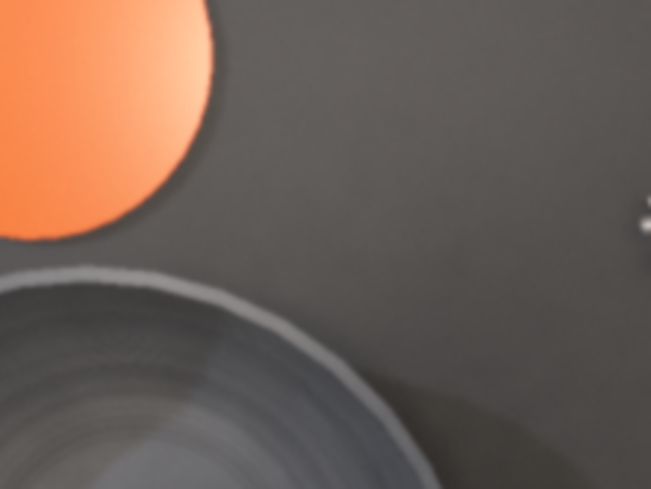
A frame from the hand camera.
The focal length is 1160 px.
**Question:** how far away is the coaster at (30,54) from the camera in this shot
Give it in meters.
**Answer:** 0.296

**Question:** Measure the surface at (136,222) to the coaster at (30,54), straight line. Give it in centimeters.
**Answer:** 5.0

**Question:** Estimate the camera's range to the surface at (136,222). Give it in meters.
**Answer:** 0.301

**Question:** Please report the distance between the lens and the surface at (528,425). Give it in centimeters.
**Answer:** 30.0

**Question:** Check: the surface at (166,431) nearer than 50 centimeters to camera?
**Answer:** yes

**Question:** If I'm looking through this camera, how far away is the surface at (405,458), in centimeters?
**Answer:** 24.8

